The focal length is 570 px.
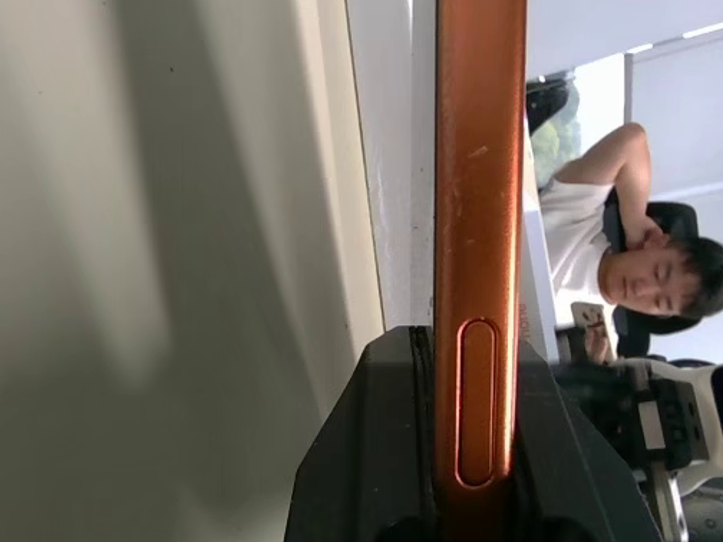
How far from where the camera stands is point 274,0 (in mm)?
169

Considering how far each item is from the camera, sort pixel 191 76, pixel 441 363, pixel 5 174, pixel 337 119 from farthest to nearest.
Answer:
pixel 337 119 → pixel 191 76 → pixel 5 174 → pixel 441 363

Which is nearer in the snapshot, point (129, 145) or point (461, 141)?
point (461, 141)

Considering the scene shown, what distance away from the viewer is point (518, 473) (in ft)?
0.20

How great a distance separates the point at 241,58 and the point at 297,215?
4.3cm

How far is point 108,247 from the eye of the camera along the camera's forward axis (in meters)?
0.10

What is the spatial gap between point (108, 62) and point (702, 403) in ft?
0.77

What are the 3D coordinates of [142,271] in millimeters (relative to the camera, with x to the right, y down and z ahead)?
(-39, 0, 103)

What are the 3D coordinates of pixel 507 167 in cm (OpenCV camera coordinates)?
(1.6, -1.2, 6.2)

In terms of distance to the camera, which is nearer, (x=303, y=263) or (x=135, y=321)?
(x=135, y=321)

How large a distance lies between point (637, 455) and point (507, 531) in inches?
7.67

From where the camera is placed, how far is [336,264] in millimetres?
180

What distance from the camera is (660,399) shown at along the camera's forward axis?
226 mm

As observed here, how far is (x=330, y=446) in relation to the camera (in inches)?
2.63

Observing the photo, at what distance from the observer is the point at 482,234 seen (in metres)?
0.06

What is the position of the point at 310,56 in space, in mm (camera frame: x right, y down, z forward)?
(-16, -70, 187)

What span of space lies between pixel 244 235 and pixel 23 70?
0.06 meters

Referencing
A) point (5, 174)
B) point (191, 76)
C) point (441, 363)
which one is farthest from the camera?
point (191, 76)

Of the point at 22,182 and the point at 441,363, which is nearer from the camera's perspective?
the point at 441,363

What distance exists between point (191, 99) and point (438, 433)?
0.10 meters

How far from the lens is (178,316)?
10.8 cm

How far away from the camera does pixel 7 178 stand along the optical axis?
0.275ft

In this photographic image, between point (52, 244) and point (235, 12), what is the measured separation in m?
0.09
